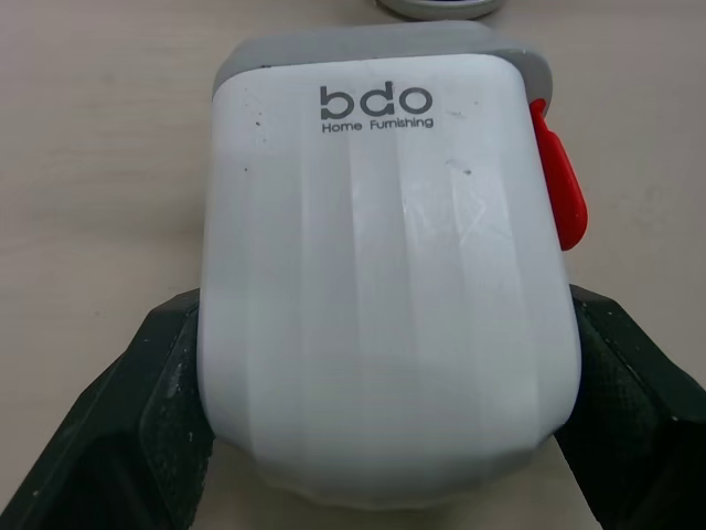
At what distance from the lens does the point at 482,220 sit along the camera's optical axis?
0.068 meters

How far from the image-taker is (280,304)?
64mm

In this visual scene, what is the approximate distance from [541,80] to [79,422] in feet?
0.337

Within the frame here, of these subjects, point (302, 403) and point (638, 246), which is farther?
point (638, 246)

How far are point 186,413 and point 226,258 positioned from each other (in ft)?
0.083

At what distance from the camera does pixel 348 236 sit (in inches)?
2.61

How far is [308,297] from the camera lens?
0.064m

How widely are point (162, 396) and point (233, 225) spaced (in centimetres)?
2.8

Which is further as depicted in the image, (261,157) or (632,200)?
(632,200)

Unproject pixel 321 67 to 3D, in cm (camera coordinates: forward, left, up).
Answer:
(7.9, 0.6, 3.6)

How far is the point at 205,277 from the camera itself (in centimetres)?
6.9

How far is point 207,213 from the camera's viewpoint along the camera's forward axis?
0.246ft

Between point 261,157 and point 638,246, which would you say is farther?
point 638,246

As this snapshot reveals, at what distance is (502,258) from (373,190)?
0.023m

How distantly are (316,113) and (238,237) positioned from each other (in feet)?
0.084

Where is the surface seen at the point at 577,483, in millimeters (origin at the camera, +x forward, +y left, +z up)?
(72, -38, -37)

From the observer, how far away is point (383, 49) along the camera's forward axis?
3.15 inches

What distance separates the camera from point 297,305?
64 millimetres

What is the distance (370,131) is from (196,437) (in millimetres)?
59

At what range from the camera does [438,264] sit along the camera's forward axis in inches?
2.55

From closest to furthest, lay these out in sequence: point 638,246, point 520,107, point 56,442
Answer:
point 56,442, point 520,107, point 638,246

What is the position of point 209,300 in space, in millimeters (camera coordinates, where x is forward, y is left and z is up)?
(67, 23, -6)

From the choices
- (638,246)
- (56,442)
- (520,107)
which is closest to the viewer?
(56,442)
